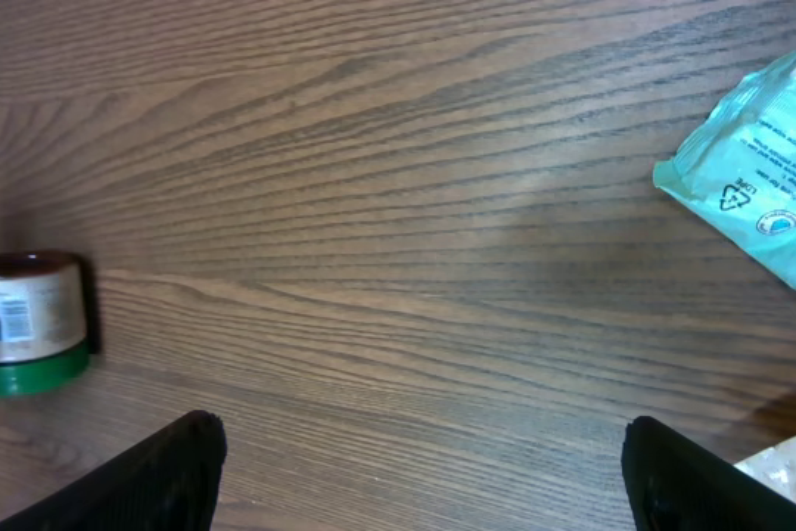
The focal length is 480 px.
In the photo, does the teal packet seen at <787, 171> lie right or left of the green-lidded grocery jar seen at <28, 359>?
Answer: Right.
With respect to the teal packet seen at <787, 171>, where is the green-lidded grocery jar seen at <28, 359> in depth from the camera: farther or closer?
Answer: Farther.
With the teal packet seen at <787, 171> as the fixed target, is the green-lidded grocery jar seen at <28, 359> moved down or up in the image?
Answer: Up.
